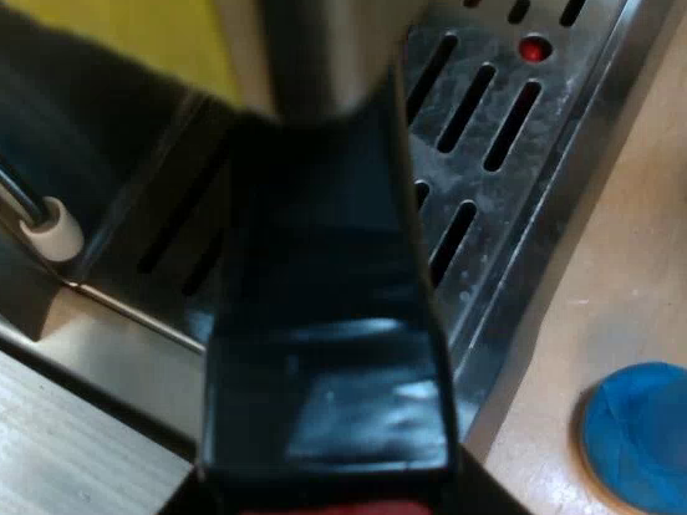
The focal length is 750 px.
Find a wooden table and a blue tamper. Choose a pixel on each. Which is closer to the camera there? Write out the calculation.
Wooden table: at (600, 296), depth ~ 27.6 cm
Blue tamper: at (637, 439), depth ~ 23.6 cm
Depths: 23.6 < 27.6
Closer: blue tamper
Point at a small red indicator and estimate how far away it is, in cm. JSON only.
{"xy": [533, 47], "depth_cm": 25.4}
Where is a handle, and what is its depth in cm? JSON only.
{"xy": [320, 358], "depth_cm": 7.4}
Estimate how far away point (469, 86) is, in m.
0.248
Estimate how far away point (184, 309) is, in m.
0.225
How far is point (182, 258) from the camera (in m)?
0.231
